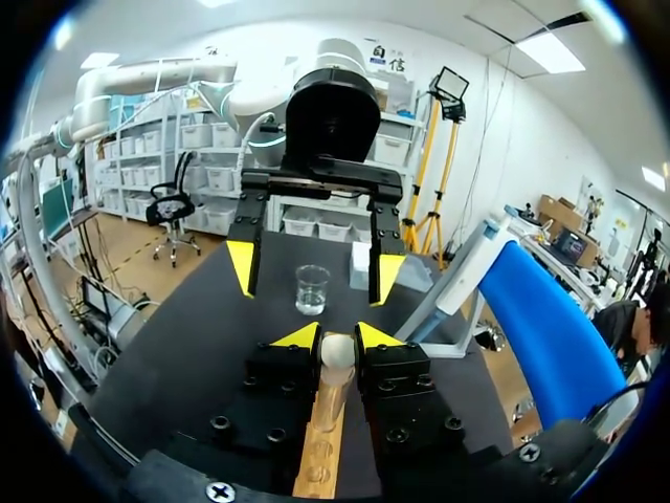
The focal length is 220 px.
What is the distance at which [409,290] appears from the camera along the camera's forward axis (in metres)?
0.541

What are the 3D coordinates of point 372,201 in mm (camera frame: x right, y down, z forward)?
(28, -36, 183)

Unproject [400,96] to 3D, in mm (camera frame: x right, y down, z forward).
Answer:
(620, -1497, 1821)

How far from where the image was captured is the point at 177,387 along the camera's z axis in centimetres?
21.5

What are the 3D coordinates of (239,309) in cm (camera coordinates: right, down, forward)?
(-20.3, 13.2, 40.3)

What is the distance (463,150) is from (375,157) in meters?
1.151

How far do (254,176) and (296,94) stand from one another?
7.3 centimetres

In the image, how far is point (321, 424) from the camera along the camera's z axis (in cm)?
15.2

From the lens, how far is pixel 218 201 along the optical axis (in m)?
2.114

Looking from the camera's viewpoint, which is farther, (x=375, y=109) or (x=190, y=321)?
(x=190, y=321)

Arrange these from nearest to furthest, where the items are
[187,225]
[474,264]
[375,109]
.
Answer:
[375,109] < [474,264] < [187,225]

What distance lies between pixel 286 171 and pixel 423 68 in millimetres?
2499

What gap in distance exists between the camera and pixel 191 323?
0.336 meters

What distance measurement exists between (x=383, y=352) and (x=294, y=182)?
5.63 inches

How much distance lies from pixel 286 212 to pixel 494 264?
81.26 inches

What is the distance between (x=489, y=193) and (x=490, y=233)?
103.34 inches

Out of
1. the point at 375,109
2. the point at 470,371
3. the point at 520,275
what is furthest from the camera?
the point at 470,371

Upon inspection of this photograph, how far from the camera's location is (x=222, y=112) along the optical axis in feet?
1.275

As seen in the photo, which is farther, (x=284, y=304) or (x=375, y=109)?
(x=284, y=304)

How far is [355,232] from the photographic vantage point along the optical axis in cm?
208.9

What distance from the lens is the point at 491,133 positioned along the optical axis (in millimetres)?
1855

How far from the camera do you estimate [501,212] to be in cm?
177.9

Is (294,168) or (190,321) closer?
(294,168)
